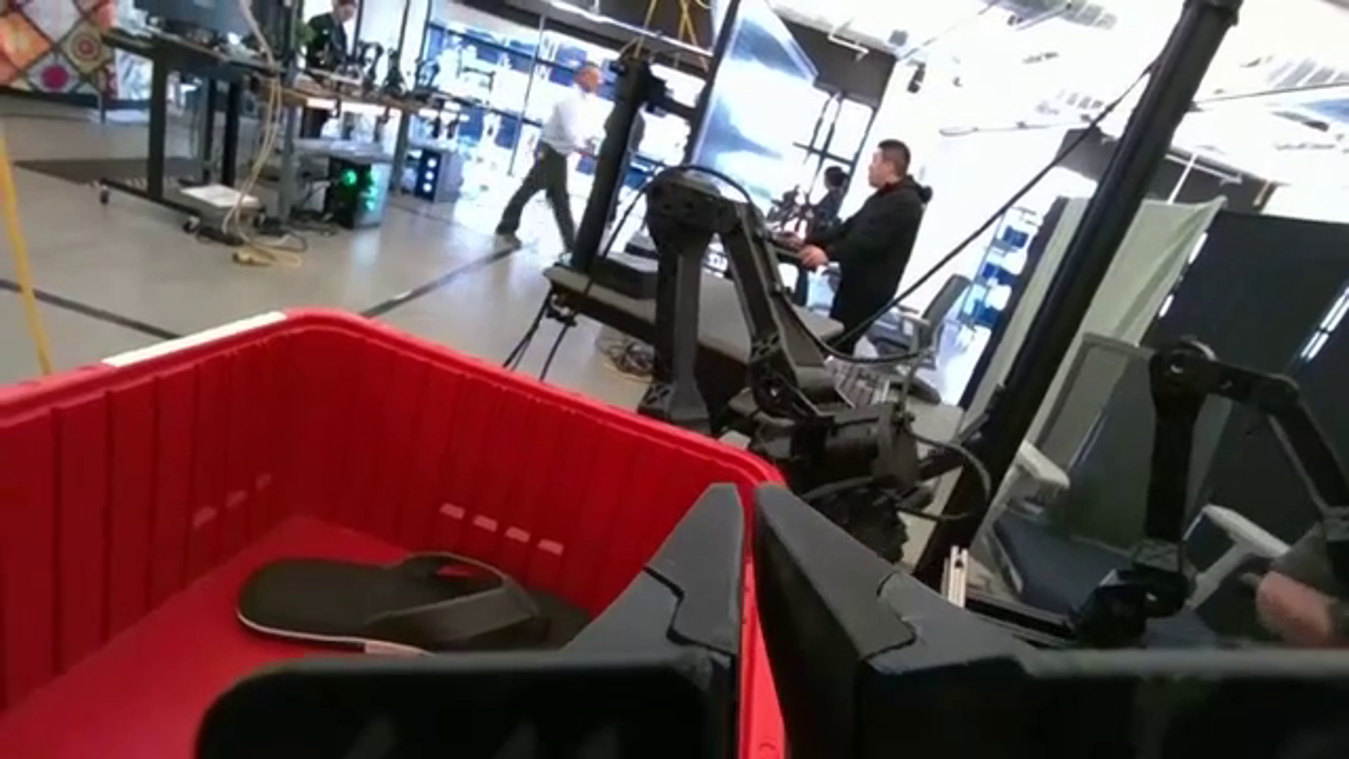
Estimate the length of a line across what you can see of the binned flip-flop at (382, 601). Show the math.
Actual size ≈ 25.3 cm
Endpoints: (239, 601), (565, 601)
Size in pixels = 565 - 239 = 326 px
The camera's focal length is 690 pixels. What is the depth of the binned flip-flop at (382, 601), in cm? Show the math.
Depth = focal length × actual size / size in pixels = 690 × 25.3 / 326 = 53.5 cm
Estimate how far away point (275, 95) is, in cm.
414.5
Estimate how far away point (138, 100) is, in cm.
525.4
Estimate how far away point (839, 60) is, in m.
5.444
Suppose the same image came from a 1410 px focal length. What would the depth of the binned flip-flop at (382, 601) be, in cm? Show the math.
Depth = focal length × actual size / size in pixels = 1410 × 25.3 / 326 = 109.4 cm
